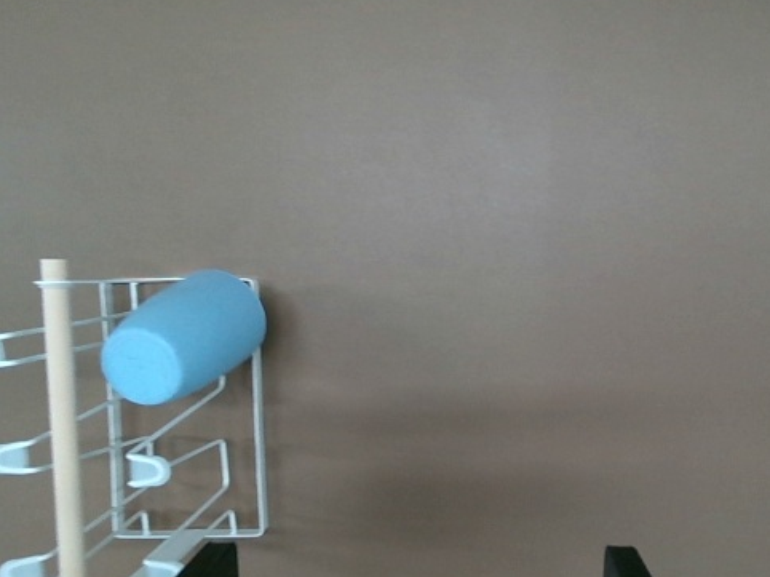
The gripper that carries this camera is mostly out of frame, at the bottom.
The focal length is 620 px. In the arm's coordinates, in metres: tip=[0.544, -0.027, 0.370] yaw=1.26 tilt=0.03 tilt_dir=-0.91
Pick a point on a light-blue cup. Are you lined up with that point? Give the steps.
Light-blue cup: pixel (200, 326)
Where the gripper would land: (459, 345)
Offset right in the picture ~ -0.169 m
Offset up in the picture ~ 0.034 m
Picture right, in the arm's axes = (cos(yaw), sin(yaw)) = (cos(1.26), sin(1.26)) = (0.306, 0.952)
Picture up, in the arm's axes = (-sin(yaw), cos(yaw)) = (-0.952, 0.306)
Move = offset right * picture right + offset up * picture up = -0.169 * (0.306, 0.952) + 0.034 * (-0.952, 0.306) = (-0.084, -0.150) m
New position = tip + move = (0.544, -0.027) + (-0.084, -0.150) = (0.460, -0.177) m
Length of the move = sqrt((-0.084)**2 + (-0.150)**2) = 0.172 m
Lined up (within 0.02 m)? 0.172 >= 0.02, so no
